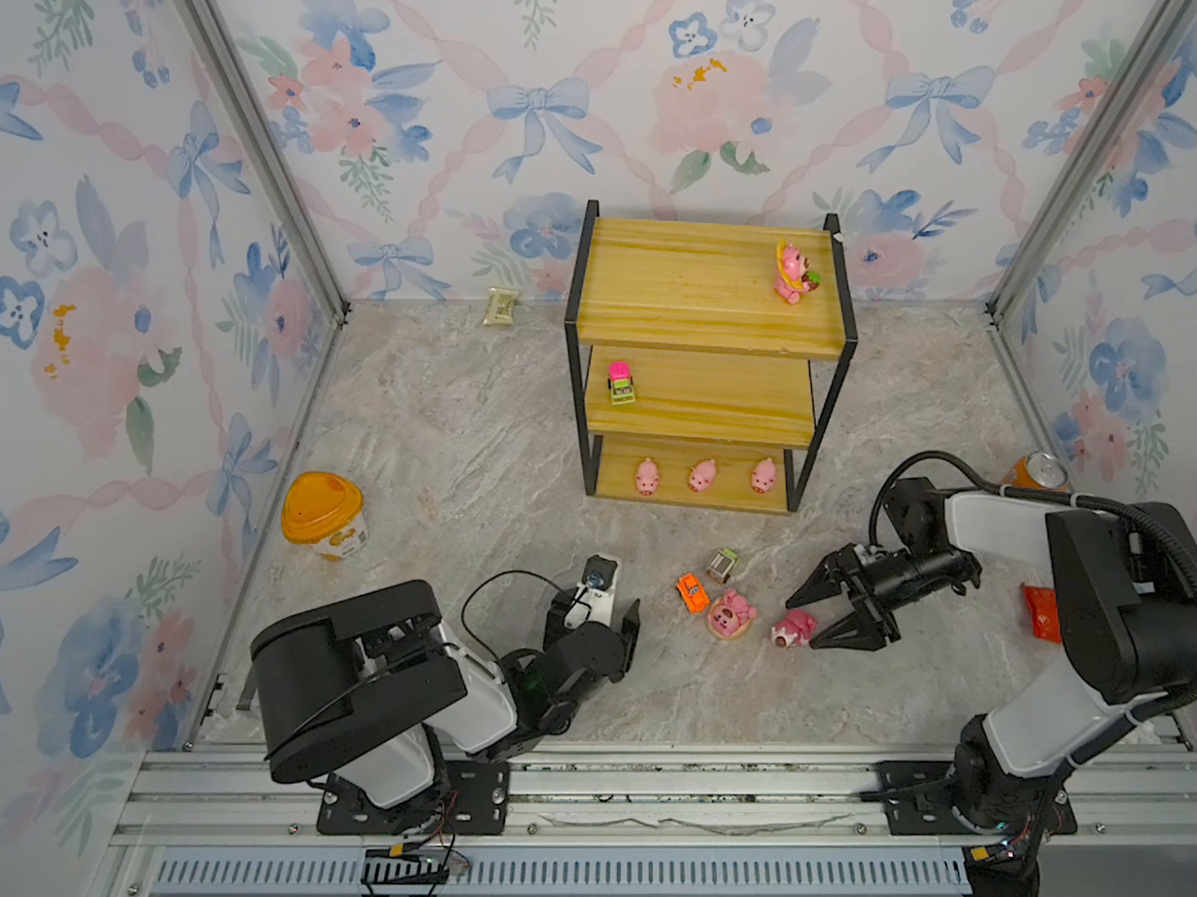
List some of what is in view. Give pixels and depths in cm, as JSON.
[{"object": "pink bear sunflower toy", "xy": [794, 278], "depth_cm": 72.4}, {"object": "pink green toy car", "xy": [621, 382], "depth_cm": 86.0}, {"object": "orange lid plastic jar", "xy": [323, 511], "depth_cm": 85.1}, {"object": "orange toy truck", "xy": [696, 599], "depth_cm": 88.1}, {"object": "small green packet", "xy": [500, 311], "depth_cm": 120.0}, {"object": "wooden three-tier shelf", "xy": [708, 356], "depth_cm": 72.0}]
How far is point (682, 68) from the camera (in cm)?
94.0
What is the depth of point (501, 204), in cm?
110.8
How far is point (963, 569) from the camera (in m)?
0.763
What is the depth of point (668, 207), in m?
1.109
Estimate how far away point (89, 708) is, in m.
0.699
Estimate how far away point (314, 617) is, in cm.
48.3
